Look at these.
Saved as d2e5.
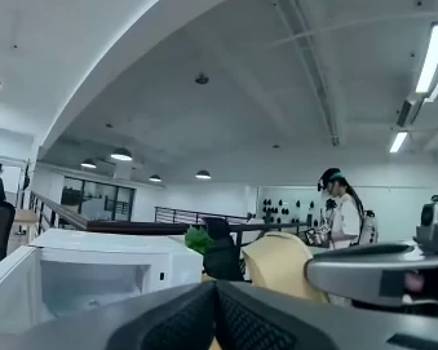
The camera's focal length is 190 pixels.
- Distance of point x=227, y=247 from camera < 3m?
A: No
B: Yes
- B
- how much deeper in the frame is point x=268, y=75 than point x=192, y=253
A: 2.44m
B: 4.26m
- A
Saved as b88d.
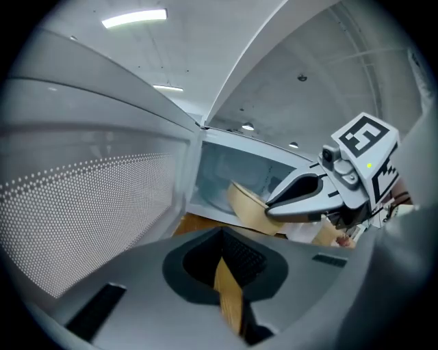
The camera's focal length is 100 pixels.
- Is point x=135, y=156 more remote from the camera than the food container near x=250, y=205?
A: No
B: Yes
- A
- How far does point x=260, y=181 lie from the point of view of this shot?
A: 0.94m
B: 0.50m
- B
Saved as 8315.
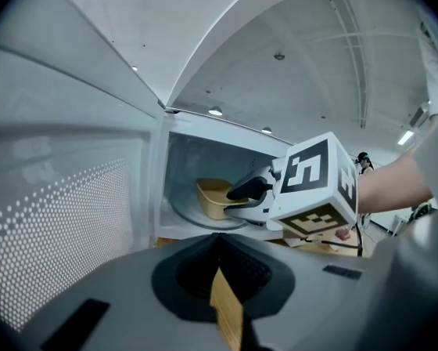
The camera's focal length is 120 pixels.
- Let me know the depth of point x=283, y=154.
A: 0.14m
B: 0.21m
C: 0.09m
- B
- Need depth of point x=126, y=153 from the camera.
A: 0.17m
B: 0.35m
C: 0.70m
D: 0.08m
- D
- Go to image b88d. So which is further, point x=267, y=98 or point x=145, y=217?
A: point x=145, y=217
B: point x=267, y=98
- B
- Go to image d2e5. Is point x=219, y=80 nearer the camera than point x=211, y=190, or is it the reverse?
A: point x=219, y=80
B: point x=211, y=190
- A
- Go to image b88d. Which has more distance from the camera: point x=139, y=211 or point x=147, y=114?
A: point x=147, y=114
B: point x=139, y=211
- B
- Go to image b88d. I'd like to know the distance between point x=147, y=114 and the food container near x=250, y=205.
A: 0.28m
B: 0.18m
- B
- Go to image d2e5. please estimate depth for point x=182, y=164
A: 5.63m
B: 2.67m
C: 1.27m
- A
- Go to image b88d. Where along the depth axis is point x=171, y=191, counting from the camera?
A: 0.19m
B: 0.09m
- A
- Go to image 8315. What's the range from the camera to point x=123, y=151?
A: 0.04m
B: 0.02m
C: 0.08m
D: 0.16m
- C
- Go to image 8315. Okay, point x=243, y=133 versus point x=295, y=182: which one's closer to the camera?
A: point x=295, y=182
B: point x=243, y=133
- A
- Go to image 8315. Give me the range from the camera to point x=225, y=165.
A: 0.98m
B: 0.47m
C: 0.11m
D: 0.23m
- B
